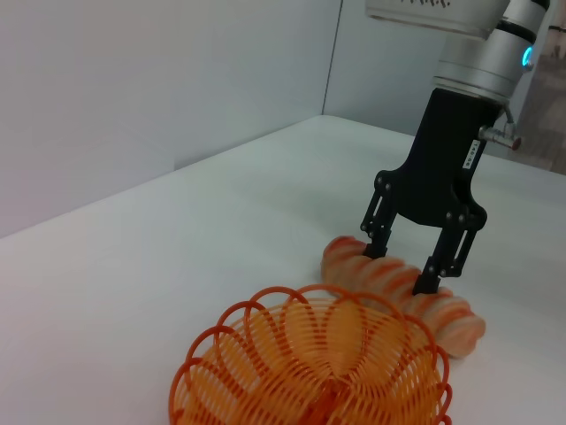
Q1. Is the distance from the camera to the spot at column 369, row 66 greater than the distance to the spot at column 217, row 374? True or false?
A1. True.

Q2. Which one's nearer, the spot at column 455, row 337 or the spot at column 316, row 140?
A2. The spot at column 455, row 337.

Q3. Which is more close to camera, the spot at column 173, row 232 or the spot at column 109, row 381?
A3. The spot at column 109, row 381.

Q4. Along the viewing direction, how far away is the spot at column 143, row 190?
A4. 55.0 cm.

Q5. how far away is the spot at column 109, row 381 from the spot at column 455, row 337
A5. 21.5 cm.

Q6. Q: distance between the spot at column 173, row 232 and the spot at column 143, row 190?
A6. 9.2 cm.

